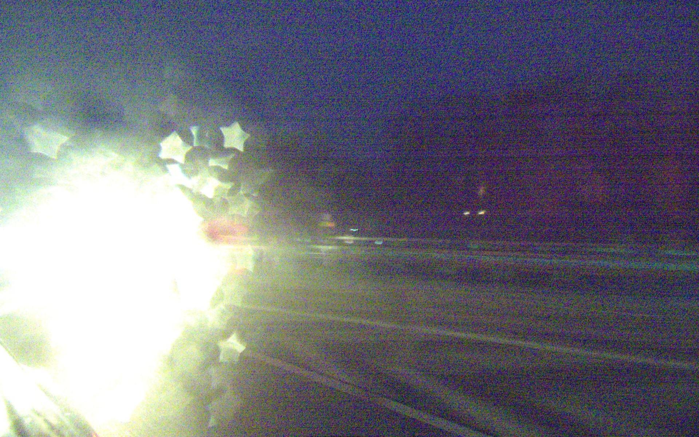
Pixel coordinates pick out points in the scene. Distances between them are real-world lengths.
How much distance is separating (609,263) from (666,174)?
32.6m

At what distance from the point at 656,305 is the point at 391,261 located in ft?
27.2

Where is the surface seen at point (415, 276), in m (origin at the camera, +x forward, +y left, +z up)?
(13.87, -2.72, -2.20)

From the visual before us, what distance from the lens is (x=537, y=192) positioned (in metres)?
40.3

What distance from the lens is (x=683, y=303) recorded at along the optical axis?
9076mm

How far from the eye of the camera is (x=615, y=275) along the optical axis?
37.5ft

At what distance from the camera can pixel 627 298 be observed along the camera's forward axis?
31.1 ft

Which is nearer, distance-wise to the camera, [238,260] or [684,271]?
[684,271]

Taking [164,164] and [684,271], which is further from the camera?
[164,164]

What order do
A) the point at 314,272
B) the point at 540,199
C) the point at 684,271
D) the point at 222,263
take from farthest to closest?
the point at 540,199 → the point at 222,263 → the point at 314,272 → the point at 684,271

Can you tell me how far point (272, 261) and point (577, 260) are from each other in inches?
521

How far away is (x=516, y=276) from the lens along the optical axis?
13075 millimetres

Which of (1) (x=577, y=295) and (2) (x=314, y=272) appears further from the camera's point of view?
(2) (x=314, y=272)

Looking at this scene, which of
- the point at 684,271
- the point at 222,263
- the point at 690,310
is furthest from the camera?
the point at 222,263

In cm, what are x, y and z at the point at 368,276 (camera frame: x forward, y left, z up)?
(1371, -91, -217)

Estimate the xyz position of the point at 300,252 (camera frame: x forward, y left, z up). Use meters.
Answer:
(16.81, 2.03, -1.61)

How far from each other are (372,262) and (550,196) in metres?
30.1

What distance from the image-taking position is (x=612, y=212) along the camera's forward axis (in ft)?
101

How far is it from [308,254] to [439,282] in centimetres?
648

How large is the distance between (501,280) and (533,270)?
3.65 ft

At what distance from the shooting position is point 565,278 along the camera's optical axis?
1223 centimetres

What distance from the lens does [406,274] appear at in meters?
14.5

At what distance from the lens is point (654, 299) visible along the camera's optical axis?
9439 millimetres
